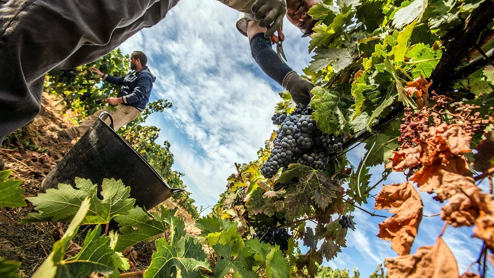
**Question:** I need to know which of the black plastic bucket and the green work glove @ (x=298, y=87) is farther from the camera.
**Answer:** The black plastic bucket.

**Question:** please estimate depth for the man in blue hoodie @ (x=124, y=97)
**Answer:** 2342 millimeters.

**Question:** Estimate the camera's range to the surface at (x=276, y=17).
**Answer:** 903 millimeters.

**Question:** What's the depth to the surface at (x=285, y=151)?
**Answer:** 672 millimeters.

